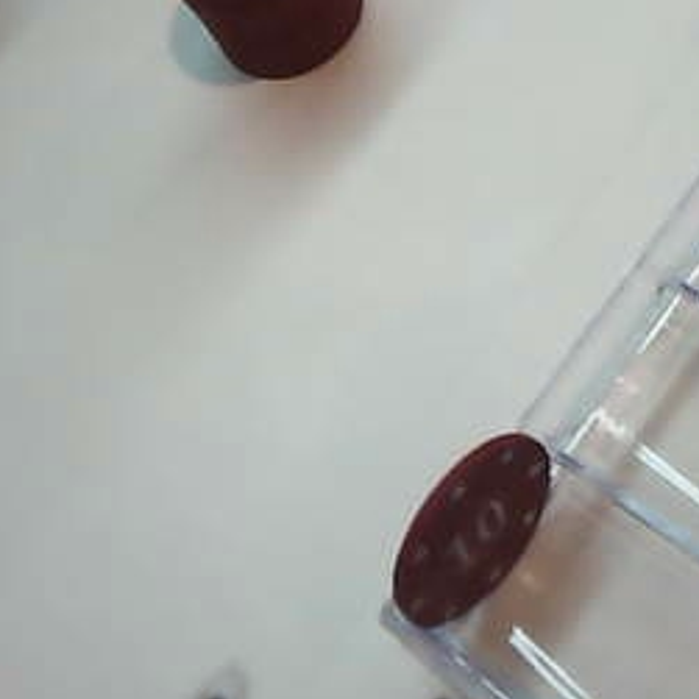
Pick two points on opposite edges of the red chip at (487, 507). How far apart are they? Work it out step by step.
Physical size ≈ 3.7 cm
Opposite edges: (405, 618), (536, 444)
Size in pixels = √((536 − 405)² + (618 − 444)²) = 218 px
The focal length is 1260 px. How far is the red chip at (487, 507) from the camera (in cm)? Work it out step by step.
Depth = focal length × physical size / size in pixels = 1260 × 3.7 / 218 = 21.4 cm
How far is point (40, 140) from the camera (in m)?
0.323
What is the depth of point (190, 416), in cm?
27.6
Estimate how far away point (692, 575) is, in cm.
23.0
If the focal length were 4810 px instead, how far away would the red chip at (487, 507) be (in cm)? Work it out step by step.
Depth = focal length × physical size / size in pixels = 4810 × 3.7 / 218 = 81.6 cm
